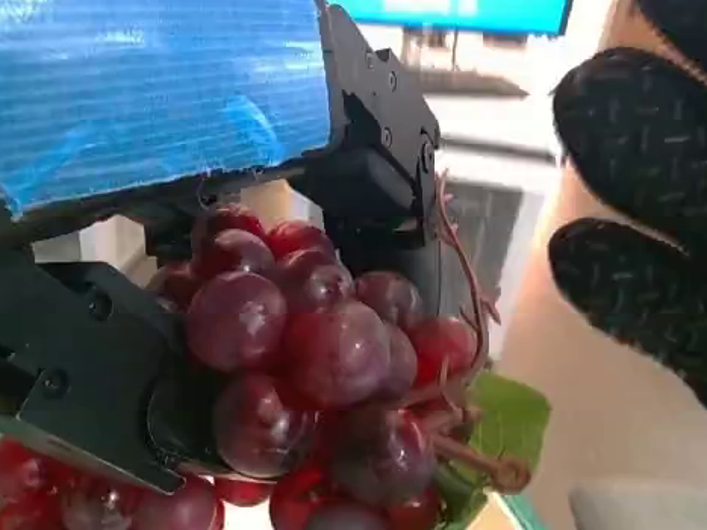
Q1. Depth reading at the spot at pixel (533, 140)? (Unit: metres)
A1. 1.28

Q2. What is the depth value of the spot at pixel (476, 96)? (Unit: metres)
A2. 1.39

Q3. In this photo, does the spot at pixel (447, 0) lie less than 0.6 m from the point the shot was taken from? (yes/no)
A3. No.

Q4. What's the camera depth reading for the spot at pixel (408, 11)? (Unit: metres)
A4. 1.25

Q5. The spot at pixel (480, 127) — depth? (Unit: metres)
A5. 1.27

Q6. Find the distance between the spot at pixel (397, 3) and the camera. (Unit: metres)
A6. 1.24

Q7. How far from the camera would you say the spot at pixel (480, 141) is? (Unit: metres)
A7. 1.28

